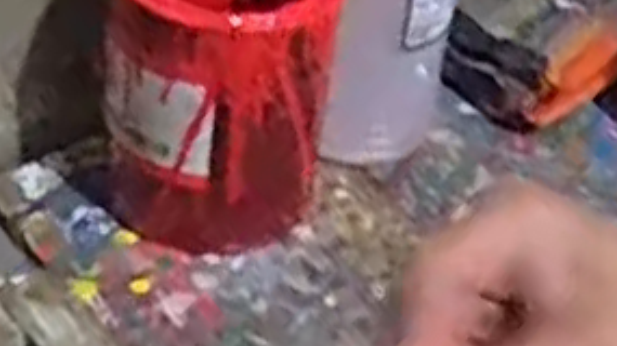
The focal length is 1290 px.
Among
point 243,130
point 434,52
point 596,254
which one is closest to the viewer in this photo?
point 596,254

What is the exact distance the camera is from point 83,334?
0.54 m

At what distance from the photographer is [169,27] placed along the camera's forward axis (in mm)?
548

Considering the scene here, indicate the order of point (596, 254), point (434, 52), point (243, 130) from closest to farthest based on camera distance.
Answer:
point (596, 254) < point (243, 130) < point (434, 52)

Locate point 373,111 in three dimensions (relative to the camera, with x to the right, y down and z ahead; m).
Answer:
(0.033, -0.032, 0.670)

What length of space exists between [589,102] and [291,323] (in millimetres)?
263

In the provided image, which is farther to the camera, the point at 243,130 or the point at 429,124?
the point at 429,124

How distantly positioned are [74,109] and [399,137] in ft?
0.56

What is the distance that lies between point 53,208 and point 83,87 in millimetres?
66

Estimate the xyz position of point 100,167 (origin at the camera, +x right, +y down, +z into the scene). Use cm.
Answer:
(-10.6, -0.3, 65.9)

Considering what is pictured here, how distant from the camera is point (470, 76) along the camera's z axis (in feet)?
2.40

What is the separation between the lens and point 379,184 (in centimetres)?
68.3

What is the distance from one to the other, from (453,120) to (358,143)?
68mm

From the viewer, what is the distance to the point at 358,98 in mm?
665

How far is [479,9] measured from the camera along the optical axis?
0.75 metres

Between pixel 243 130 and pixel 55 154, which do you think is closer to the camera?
pixel 243 130

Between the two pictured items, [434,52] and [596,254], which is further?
[434,52]

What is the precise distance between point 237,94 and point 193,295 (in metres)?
0.10

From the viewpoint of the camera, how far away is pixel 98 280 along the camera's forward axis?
2.001ft

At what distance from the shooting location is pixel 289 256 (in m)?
0.64

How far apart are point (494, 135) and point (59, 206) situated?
243 mm

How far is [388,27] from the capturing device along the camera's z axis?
0.64m

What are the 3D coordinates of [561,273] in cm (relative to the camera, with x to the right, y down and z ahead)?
(7.1, 2.8, 36.6)
